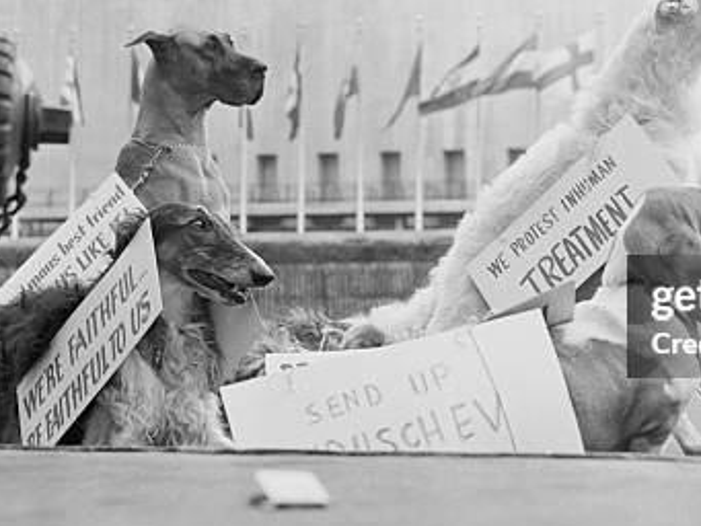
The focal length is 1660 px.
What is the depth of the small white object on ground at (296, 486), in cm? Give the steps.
Opposite edges: (256, 488), (326, 489)
Physical span ≈ 7.5 cm
Span in the image = sqrt((326 - 256)^2 + (489 - 488)^2) = 70 px
Depth = focal length * physical span / span in the image = 1660 * 7.5 / 70 = 177.9 cm
